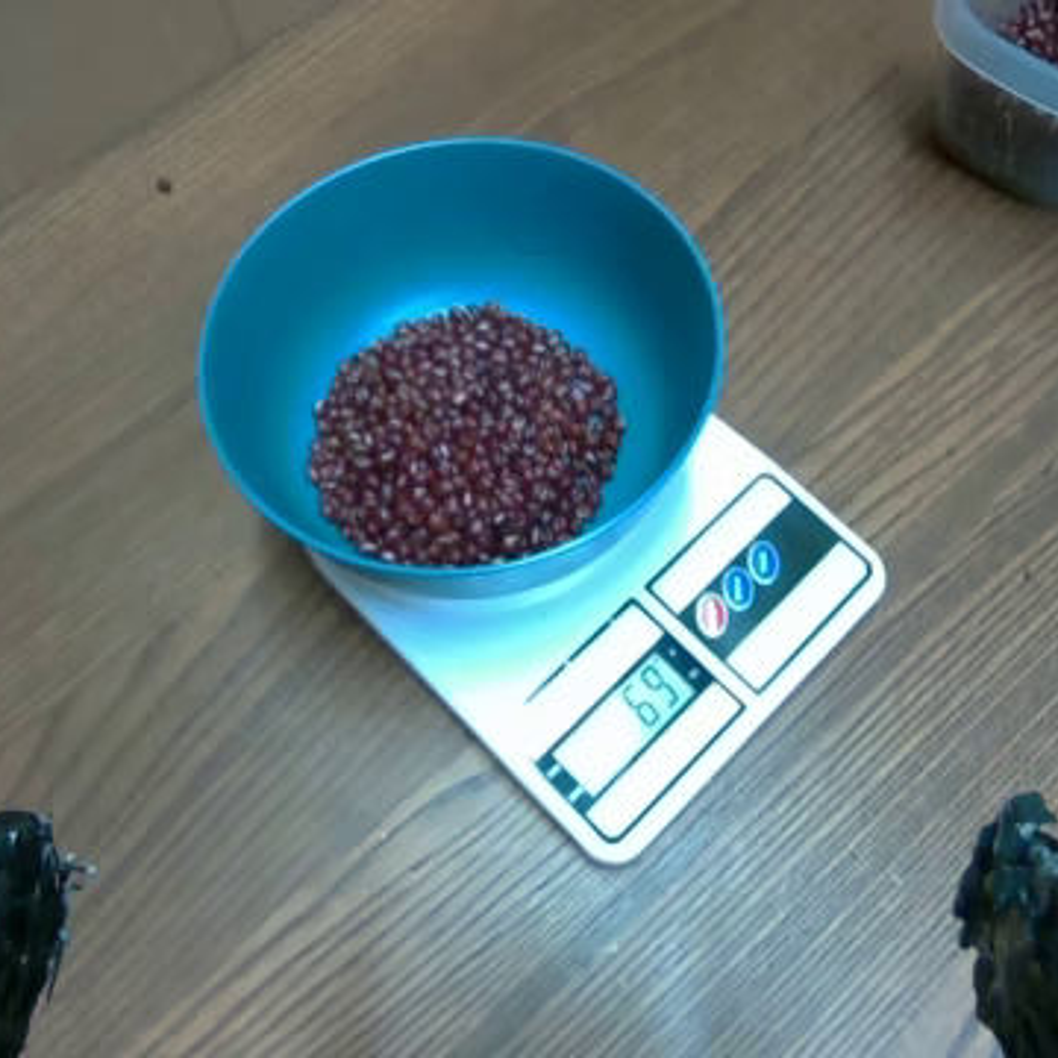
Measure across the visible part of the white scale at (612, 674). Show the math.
Real size ≈ 14.9 cm
Edge pixels: (463, 719), (741, 441)
Apparent size = √((741 − 463)² + (719 − 441)²) = 393 px
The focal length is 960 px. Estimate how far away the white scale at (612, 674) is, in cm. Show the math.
Depth = focal length × real size / apparent size = 960 × 14.9 / 393 = 36.4 cm
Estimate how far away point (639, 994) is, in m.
0.309
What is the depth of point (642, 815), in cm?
31.8
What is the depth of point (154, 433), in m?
0.414
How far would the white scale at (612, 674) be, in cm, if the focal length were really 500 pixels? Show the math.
Depth = focal length × real size / apparent size = 500 × 14.9 / 393 = 19.0 cm
